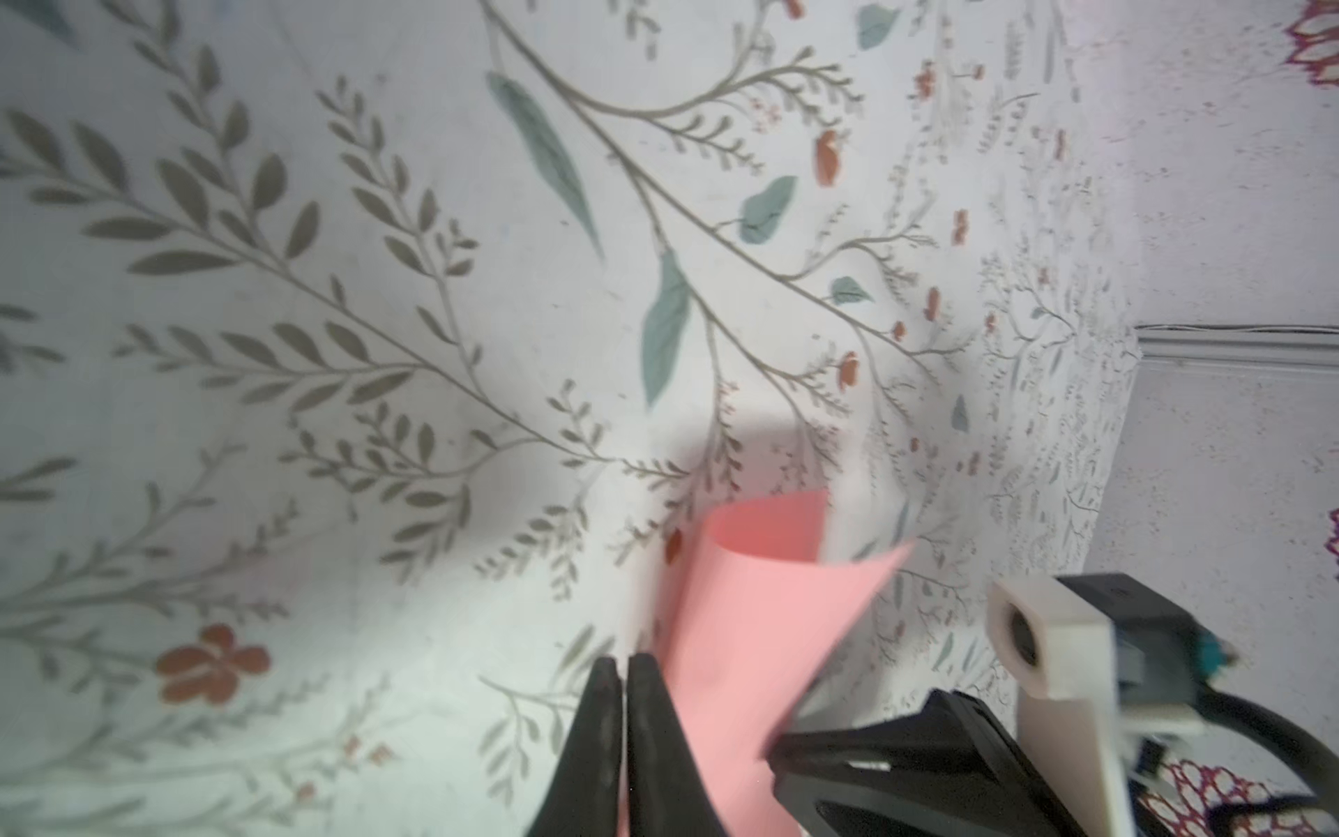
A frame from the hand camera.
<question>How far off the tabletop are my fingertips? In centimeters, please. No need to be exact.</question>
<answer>about 3 cm</answer>
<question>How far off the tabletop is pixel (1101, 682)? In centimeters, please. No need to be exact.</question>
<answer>about 8 cm</answer>
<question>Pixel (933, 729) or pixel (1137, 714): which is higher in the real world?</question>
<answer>pixel (1137, 714)</answer>
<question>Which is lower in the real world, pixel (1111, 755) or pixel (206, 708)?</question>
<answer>pixel (206, 708)</answer>
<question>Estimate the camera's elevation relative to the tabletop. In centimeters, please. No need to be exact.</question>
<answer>about 10 cm</answer>
